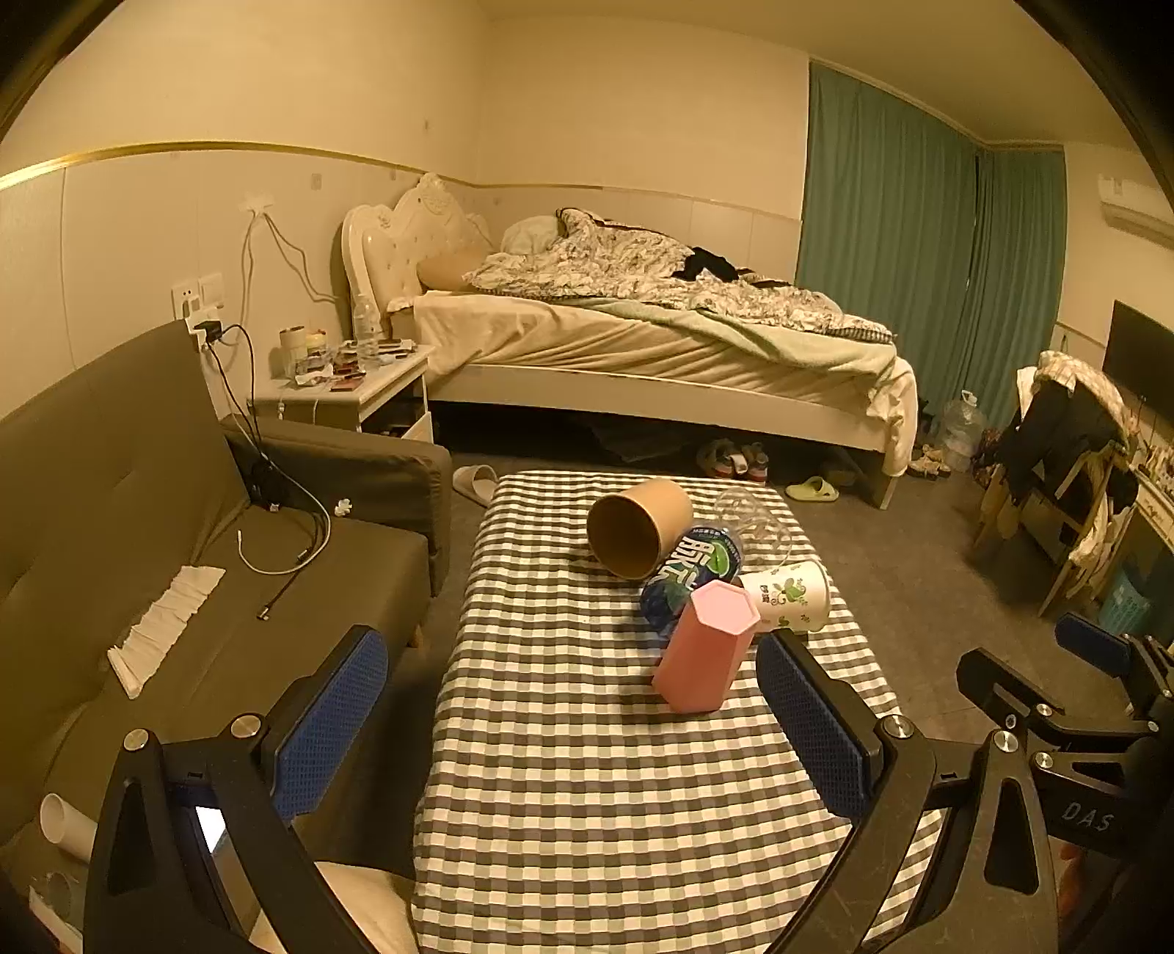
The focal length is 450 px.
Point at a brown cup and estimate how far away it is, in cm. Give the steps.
Location: (633, 528)
Edge pixels: (600, 562), (674, 483)
Size in the image = √((674 - 600)² + (562 - 483)²) = 108 px
Physical size ≈ 11.2 cm
Depth = focal length · physical size / size in the image = 450 · 11.2 / 108 = 46.7 cm
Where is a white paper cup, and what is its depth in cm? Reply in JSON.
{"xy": [792, 597], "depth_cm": 35.6}
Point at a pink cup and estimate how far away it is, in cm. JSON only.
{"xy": [719, 621], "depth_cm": 28.2}
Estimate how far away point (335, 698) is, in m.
0.082
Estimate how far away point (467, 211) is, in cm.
223.4
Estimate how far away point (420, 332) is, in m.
1.400
